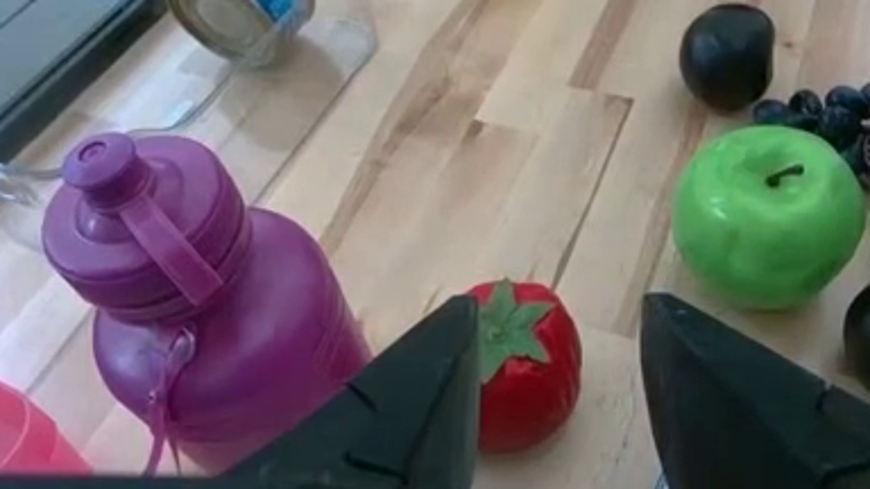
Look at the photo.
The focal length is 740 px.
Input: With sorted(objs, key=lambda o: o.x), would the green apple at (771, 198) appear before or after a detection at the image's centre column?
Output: After
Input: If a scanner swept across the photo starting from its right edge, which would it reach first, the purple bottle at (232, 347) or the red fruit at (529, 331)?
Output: The red fruit
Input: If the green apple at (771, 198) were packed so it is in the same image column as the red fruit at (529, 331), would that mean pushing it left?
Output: Yes
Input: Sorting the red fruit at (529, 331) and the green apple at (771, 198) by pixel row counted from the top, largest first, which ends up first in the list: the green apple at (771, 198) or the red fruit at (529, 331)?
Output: The red fruit
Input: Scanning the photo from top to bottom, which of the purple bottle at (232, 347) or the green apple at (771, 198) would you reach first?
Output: The green apple
